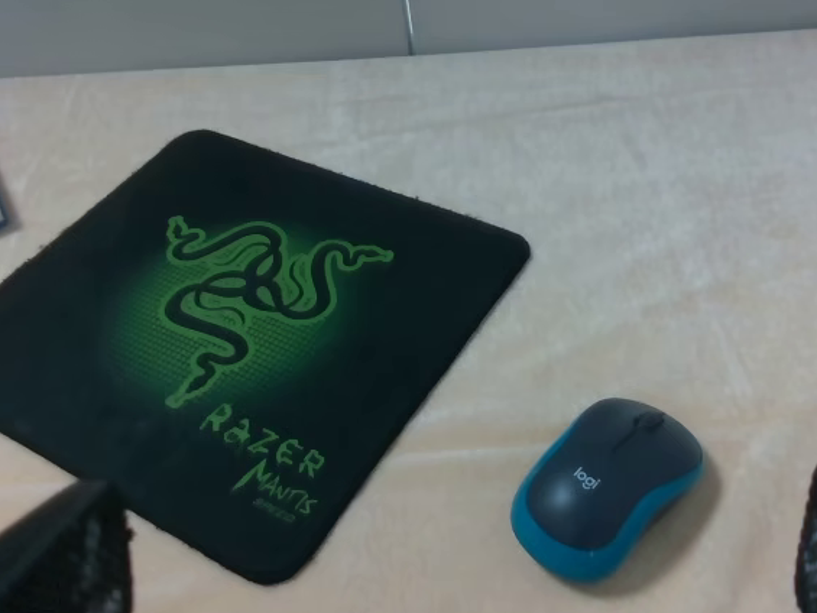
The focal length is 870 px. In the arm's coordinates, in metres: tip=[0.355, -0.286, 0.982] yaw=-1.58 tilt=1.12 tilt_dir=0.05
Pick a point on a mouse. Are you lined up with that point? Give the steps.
Mouse: pixel (610, 489)
Spot straight below the gripper: below the picture
Offset right in the picture ≈ 0.046 m
Offset up in the picture ≈ 0.131 m
Picture right, in the arm's axes = (cos(yaw), sin(yaw)) = (cos(-1.58), sin(-1.58)) = (-0.009, -1.000)
Picture up, in the arm's axes = (-sin(yaw), cos(yaw)) = (1.000, -0.009)
Move = offset right * picture right + offset up * picture up = 0.046 * (-0.009, -1.000) + 0.131 * (1.000, -0.009) = (0.131, -0.047) m
Target = tip + move = (0.355, -0.286) + (0.131, -0.047) = (0.486, -0.333) m
Length of the move = sqrt(0.131^2 + (-0.047)^2) = 0.139 m
Lined up (within 0.02 m)? 0.139 >= 0.02, so no
